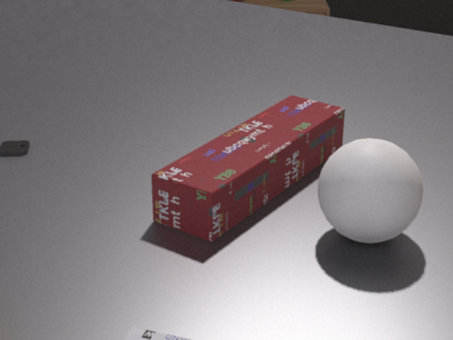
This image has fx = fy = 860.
The range from the camera to the box seen at (245, 166) is 58 cm.
As for the point at (354, 298) and the point at (437, 122), the farther away is the point at (437, 122).
Between the key seen at (14, 148) and the ball seen at (370, 190), the more distant from the lens is the key.
The picture puts the point at (250, 159) at a depth of 59 cm.
The estimated depth of the point at (173, 241) from the camera is 56 cm.
From the lens, the point at (350, 134) is about 72 cm away.
Taking the point at (241, 27) as the reference, the point at (440, 31) is farther away by 267 cm.
